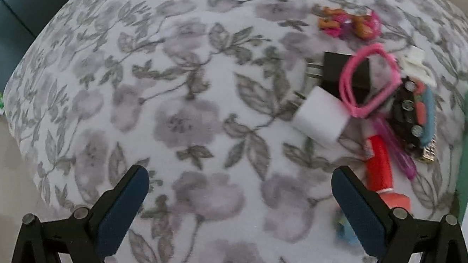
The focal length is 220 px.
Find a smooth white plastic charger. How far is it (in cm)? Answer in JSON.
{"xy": [320, 117], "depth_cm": 17.5}
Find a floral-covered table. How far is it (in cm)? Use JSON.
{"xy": [176, 117], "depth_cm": 21.9}
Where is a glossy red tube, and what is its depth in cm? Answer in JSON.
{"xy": [379, 166], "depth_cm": 15.2}
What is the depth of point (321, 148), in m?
0.188
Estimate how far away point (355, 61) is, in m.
0.170
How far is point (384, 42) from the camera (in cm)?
23.2
